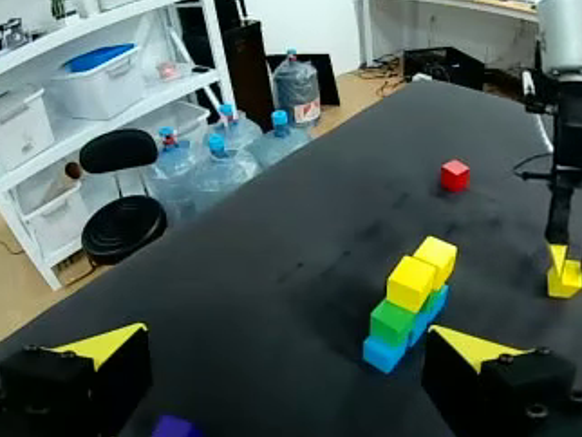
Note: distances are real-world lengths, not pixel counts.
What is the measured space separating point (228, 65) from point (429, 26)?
214.0 centimetres

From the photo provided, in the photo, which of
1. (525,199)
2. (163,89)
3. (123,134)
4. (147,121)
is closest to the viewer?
(525,199)

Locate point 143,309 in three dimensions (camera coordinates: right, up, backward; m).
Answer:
(-0.170, -0.108, -0.411)

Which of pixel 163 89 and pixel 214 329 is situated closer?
pixel 214 329

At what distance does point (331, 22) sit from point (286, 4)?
1.458 feet

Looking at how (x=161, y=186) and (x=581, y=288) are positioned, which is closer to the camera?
(x=581, y=288)

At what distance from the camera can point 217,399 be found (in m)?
0.321

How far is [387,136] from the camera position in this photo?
64.4cm

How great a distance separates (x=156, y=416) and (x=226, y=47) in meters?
1.759

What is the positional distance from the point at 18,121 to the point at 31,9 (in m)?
0.634

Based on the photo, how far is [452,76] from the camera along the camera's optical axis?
7.963 ft

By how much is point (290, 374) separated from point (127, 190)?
1289 mm

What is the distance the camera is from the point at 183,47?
181.1 cm

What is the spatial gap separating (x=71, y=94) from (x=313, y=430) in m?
1.522

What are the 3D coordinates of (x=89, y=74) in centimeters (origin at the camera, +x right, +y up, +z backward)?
(-73.6, 51.4, -117.6)

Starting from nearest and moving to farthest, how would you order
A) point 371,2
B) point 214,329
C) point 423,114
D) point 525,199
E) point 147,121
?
point 214,329 → point 525,199 → point 423,114 → point 147,121 → point 371,2

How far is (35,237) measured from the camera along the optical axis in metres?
1.336

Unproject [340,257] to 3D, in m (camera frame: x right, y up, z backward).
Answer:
(0.058, -0.046, -0.442)

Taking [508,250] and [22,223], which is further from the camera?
[22,223]

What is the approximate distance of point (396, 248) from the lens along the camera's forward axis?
44.1 cm

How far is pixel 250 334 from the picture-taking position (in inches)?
14.76

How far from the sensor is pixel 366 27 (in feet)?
8.832

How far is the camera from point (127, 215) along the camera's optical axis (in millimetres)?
1212
